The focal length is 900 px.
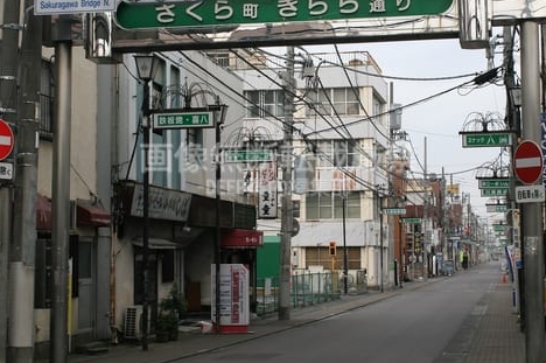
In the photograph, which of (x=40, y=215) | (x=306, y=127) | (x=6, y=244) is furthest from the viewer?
(x=306, y=127)

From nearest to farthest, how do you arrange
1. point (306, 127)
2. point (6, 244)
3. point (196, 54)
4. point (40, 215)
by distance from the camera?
1. point (6, 244)
2. point (40, 215)
3. point (196, 54)
4. point (306, 127)

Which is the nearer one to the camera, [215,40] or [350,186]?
[215,40]

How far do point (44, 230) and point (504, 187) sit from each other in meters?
15.5

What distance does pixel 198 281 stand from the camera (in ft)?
102

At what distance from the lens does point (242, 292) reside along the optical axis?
25708 mm

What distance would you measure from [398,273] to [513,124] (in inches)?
1808

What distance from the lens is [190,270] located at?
31.3 meters

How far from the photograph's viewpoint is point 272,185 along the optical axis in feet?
123

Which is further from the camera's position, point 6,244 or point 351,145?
point 351,145

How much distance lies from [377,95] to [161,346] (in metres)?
46.2

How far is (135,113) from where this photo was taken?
23961 millimetres

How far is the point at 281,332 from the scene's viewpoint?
26.8 metres

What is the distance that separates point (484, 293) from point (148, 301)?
3535 cm

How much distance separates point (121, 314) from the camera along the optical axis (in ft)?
73.6

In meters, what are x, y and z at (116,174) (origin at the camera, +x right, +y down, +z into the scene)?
(-3.90, -0.17, 22.30)

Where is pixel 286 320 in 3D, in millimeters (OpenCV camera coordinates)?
(464, 4794, 31000)

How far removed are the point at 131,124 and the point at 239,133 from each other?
324 inches

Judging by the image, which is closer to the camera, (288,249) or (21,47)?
(21,47)

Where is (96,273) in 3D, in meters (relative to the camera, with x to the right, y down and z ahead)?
(-4.19, 2.18, 21.30)

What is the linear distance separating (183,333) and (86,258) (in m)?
5.22

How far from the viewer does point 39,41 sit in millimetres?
15432

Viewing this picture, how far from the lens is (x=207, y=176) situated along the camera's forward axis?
30.2m
